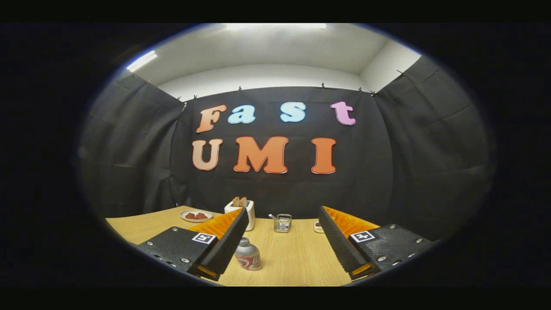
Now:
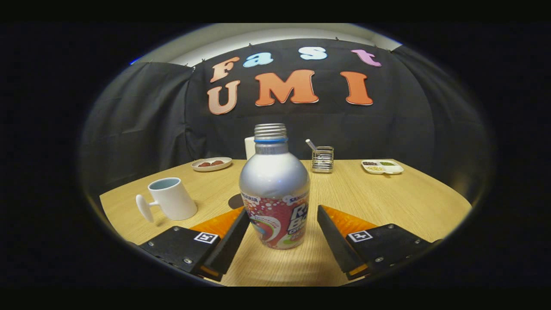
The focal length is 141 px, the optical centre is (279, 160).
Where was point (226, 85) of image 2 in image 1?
[210, 141]
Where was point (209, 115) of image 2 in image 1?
[192, 166]
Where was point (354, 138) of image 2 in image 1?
[315, 202]
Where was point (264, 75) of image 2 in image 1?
[244, 138]
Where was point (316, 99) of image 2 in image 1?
[285, 170]
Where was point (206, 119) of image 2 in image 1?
[189, 167]
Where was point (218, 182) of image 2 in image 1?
hidden
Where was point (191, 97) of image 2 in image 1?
[177, 142]
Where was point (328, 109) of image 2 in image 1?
[294, 178]
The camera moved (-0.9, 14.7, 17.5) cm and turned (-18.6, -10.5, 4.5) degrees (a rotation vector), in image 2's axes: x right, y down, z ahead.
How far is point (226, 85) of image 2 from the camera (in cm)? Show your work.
Match in image 1: (210, 141)
Lens distortion: too large to triangulate
Depth by eye ≈ 78.1 cm
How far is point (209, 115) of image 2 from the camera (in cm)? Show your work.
Match in image 1: (192, 166)
Lens distortion: too large to triangulate
Depth by eye ≈ 87.8 cm
